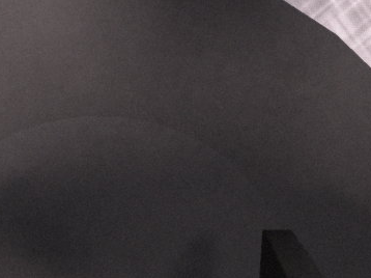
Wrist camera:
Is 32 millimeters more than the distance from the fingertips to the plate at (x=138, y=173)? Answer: no
